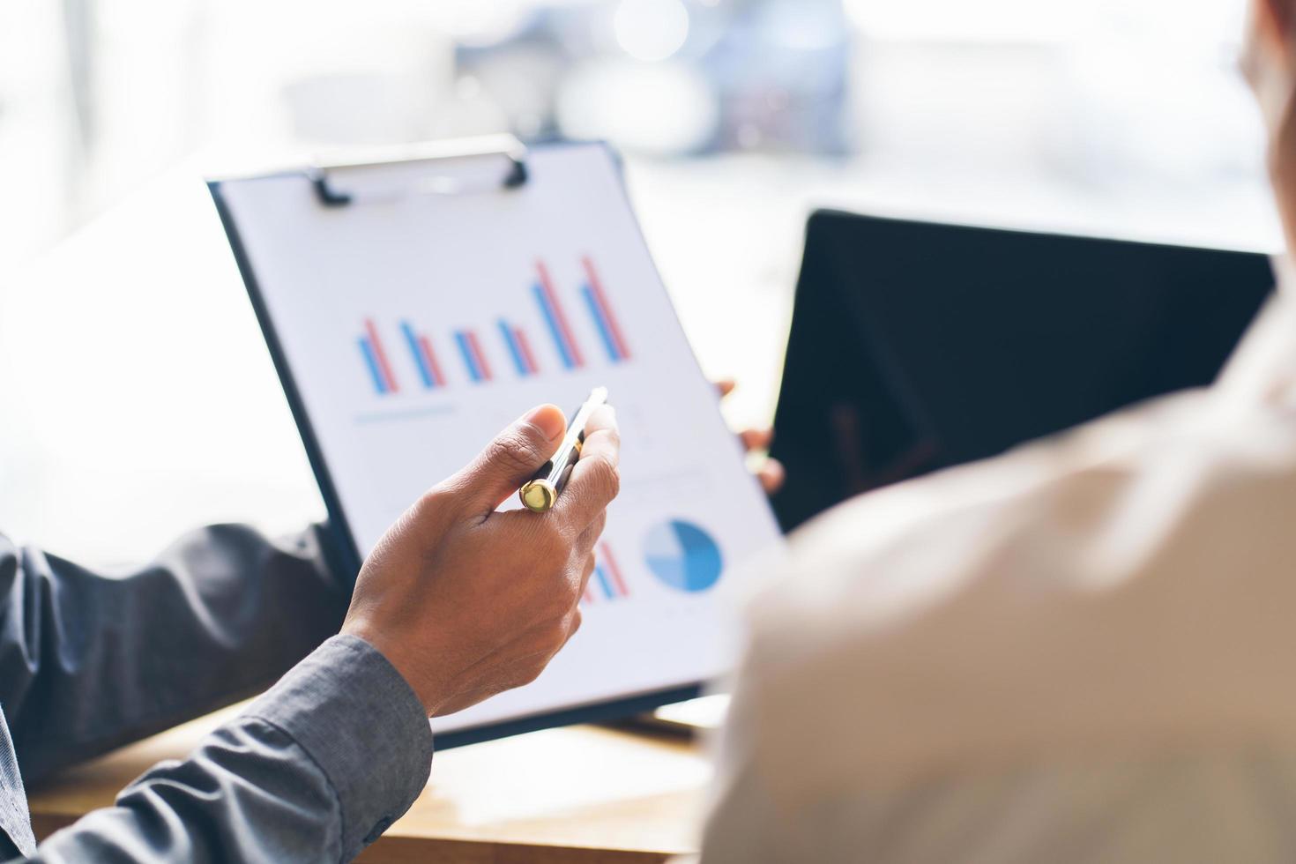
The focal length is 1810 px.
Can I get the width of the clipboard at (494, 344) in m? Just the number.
0.216
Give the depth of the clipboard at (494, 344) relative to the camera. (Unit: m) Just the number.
0.958
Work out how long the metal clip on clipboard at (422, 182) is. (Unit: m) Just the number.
0.116
